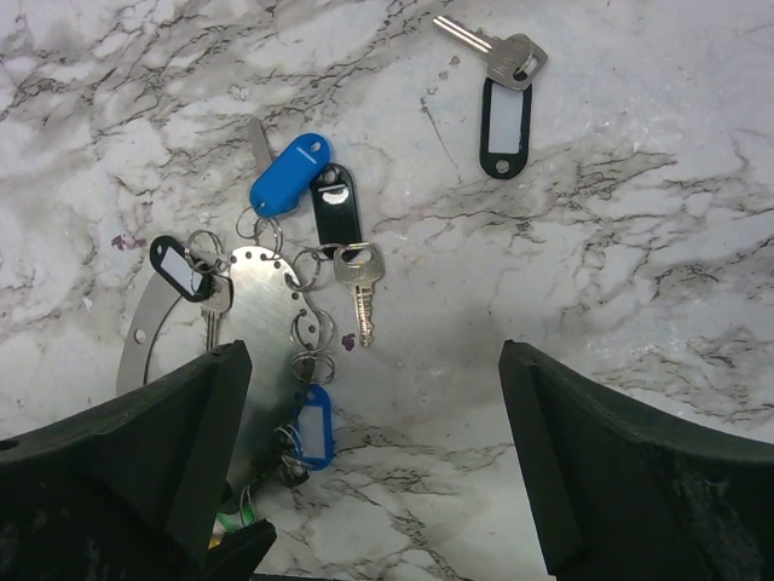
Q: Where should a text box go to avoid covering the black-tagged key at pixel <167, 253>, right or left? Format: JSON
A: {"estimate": "right"}
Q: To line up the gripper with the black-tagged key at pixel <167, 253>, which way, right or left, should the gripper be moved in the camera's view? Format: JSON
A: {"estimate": "left"}
